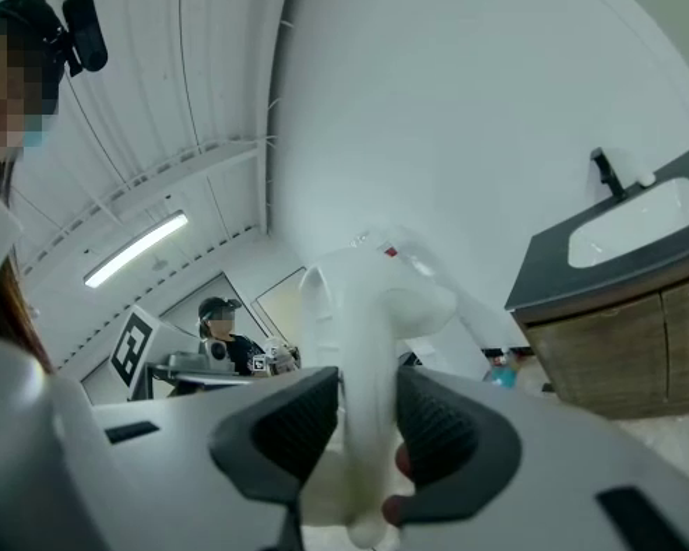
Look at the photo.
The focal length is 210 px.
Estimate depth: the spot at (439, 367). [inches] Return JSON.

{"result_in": 48}

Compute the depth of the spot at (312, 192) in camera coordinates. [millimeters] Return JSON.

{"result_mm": 1811}

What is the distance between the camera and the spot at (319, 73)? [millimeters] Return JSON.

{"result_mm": 976}

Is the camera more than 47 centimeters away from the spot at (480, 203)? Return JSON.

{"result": true}

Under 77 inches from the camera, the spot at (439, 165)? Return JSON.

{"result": true}

